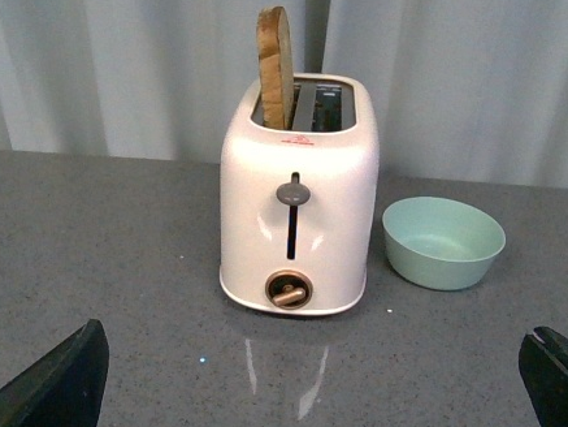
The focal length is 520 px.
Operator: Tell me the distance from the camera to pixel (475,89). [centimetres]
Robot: 66.5
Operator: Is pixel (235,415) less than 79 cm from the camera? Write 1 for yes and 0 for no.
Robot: 1
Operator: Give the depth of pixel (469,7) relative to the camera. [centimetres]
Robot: 61.1
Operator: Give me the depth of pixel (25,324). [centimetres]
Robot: 43.9
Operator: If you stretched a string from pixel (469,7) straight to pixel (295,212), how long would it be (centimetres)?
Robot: 38.4
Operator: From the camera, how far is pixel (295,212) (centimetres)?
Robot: 38.8
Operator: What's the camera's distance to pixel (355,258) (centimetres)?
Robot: 42.8
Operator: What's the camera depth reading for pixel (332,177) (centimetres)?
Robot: 38.0
